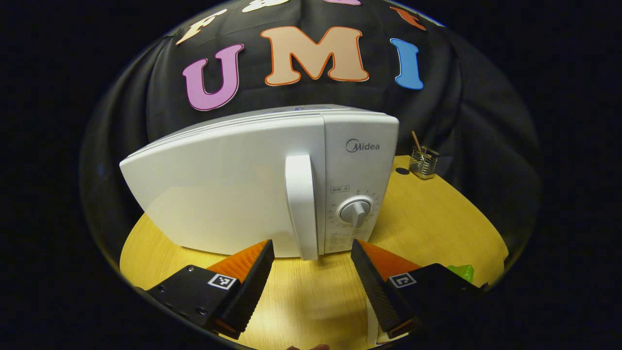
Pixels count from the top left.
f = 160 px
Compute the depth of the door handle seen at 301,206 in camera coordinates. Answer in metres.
0.120 metres
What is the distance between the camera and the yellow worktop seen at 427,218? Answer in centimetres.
28.8 centimetres
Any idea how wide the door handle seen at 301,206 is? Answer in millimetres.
20 millimetres
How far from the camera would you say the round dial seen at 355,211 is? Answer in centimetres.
15.6 centimetres
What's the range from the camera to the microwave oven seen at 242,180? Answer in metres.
0.141 metres
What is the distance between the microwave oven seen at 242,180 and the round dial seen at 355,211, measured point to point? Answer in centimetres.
12.1 centimetres
